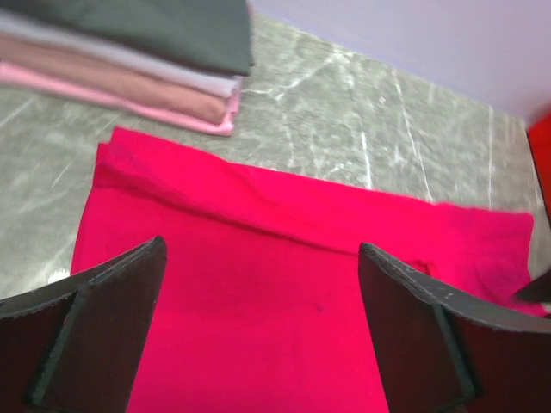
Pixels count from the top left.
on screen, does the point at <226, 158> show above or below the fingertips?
Above.
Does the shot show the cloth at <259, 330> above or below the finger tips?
Below.
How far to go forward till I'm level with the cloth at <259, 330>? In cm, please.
4.5 centimetres.
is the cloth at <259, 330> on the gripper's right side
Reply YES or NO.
NO.
